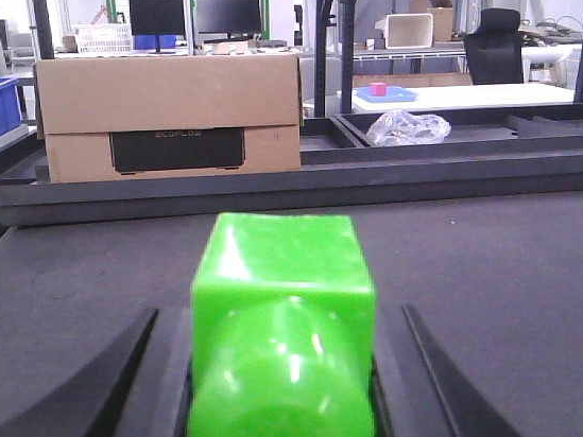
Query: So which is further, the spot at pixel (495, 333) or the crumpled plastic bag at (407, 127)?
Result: The crumpled plastic bag at (407, 127).
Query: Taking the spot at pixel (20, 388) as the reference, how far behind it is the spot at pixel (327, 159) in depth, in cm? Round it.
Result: Around 66 cm.
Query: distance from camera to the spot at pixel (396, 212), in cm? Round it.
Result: Around 99 cm.
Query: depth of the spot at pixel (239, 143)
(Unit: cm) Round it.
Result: Around 96 cm.
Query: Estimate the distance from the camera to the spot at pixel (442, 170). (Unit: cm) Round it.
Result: Around 101 cm.
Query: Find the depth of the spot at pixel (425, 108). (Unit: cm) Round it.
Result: Around 203 cm.
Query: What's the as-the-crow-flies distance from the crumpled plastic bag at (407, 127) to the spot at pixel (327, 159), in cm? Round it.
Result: Around 61 cm.
